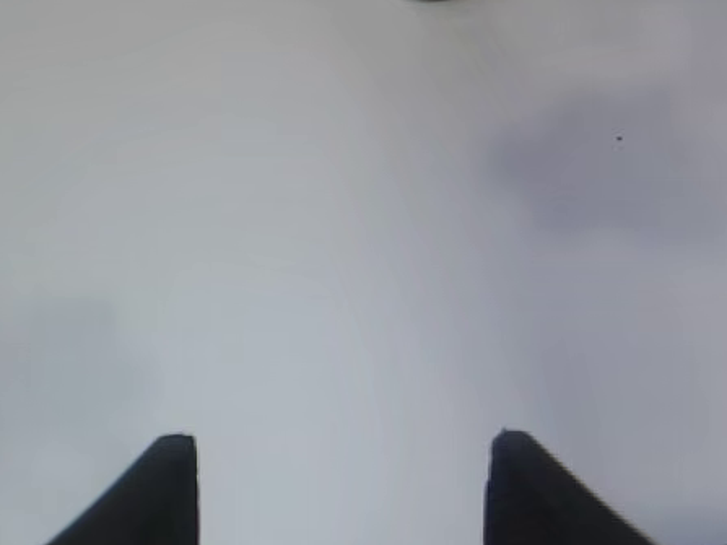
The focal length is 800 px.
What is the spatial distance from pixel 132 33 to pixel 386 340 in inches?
8.39

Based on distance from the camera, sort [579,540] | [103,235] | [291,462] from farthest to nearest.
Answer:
[103,235]
[291,462]
[579,540]

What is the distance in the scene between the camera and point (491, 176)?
398mm

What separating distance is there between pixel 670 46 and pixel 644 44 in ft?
0.040

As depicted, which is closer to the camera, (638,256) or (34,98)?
(638,256)

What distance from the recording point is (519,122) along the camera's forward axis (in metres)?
0.402

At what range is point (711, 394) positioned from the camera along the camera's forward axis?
0.374 meters

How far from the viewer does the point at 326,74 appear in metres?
0.414

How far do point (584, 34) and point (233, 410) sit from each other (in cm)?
25.5

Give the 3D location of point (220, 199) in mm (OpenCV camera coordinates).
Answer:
(-73, -37, 406)

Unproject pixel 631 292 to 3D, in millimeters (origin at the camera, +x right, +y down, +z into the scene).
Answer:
(126, 9, 384)

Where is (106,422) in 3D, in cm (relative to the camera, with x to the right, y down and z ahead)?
(-12.7, 7.4, 39.0)

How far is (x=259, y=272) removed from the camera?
15.66 inches

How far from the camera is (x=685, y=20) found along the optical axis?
15.98 inches

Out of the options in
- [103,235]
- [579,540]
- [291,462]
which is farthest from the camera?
[103,235]

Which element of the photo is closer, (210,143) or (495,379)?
(495,379)

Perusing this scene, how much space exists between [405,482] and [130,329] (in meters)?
0.155

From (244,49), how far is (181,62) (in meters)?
0.034

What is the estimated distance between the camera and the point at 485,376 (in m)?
0.381

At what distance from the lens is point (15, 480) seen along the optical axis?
15.29 inches

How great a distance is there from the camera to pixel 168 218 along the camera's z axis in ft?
1.332

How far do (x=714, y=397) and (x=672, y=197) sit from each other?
95 millimetres

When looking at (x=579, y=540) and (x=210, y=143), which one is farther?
(x=210, y=143)
